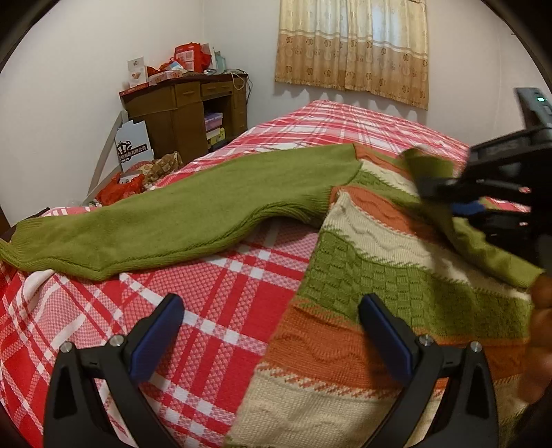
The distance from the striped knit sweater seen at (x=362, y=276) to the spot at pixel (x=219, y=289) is 82 mm.
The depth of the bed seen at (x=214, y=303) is 105 mm.
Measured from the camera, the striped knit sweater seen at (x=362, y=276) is 113 mm away.
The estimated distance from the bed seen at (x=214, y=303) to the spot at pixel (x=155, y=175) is 1320 mm.
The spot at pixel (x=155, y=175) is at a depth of 1156 mm.
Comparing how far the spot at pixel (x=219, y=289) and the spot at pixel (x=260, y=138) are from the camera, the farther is the spot at pixel (x=260, y=138).
